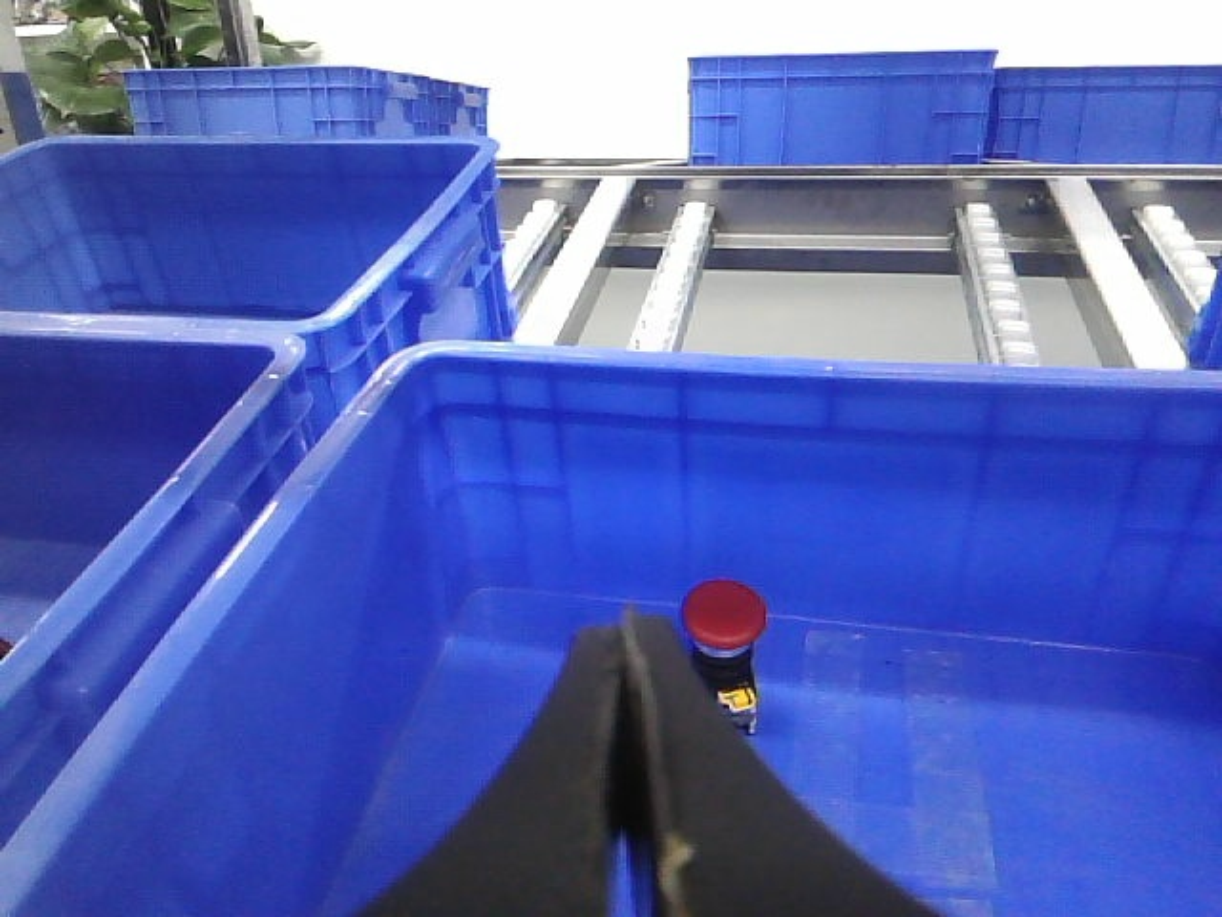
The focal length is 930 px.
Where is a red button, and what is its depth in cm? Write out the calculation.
Location: (722, 610)
Opposite edges: (682, 614), (764, 614)
Size in the image = 764 - 682 = 82 px
Real size ≈ 3.7 cm
Distance = focal length × real size / size in the image = 930 × 3.7 / 82 = 42.0 cm
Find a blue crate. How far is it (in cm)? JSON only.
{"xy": [978, 545], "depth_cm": 45.4}
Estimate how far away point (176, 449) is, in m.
0.554
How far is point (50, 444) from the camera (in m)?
0.569
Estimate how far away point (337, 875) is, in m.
0.404
